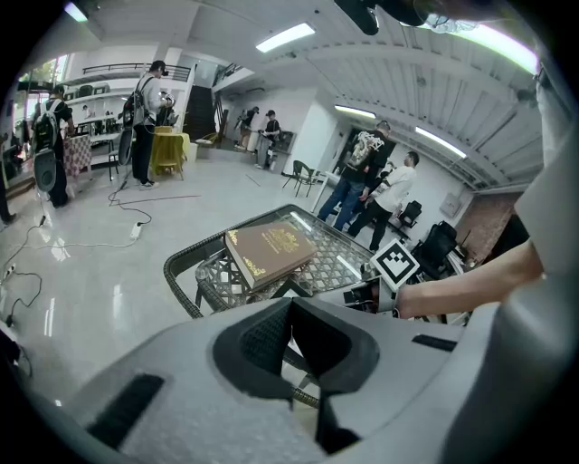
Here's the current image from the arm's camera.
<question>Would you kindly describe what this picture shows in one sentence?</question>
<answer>A wide-angle view past a gripper's dark jaws shows a bright room with a glossy floor, where a decorated brown book rests on a dark woven-look table and several people stand in the background.</answer>
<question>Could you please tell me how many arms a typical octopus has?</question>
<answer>A typical octopus has eight arms.</answer>
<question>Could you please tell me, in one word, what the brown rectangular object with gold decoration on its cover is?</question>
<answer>Book</answer>
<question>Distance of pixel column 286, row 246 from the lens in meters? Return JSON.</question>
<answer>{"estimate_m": 0.35}</answer>
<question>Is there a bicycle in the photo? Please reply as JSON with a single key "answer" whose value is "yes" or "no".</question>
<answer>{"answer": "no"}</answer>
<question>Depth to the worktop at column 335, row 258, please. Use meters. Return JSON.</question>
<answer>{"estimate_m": 0.49}</answer>
